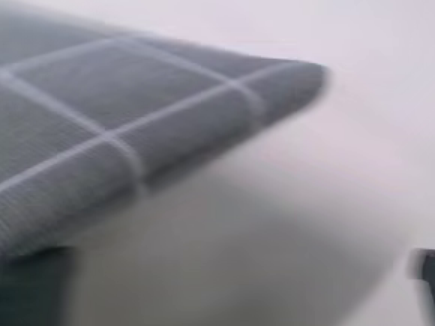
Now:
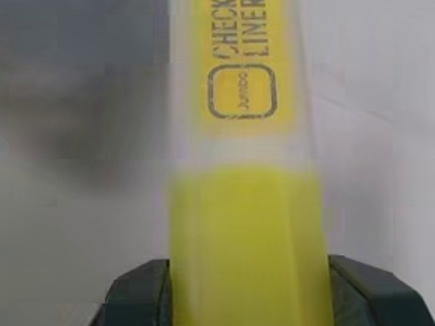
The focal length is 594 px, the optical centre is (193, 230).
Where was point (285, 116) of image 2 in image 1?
moved
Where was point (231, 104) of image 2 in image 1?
moved
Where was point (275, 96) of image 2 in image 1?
moved
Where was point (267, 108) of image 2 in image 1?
moved
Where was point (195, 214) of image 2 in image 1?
moved
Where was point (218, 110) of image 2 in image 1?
moved
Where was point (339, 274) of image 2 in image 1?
on the gripper
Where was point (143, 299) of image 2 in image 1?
on the gripper
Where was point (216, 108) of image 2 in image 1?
moved
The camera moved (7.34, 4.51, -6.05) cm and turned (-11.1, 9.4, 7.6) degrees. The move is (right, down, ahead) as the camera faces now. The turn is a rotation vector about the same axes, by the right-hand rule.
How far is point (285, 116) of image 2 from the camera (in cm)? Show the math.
In image 1: it moved, so can't triangulate
Depth ≈ 10.0 cm
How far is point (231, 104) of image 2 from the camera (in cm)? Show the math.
In image 1: it moved, so can't triangulate
Depth ≈ 10.1 cm
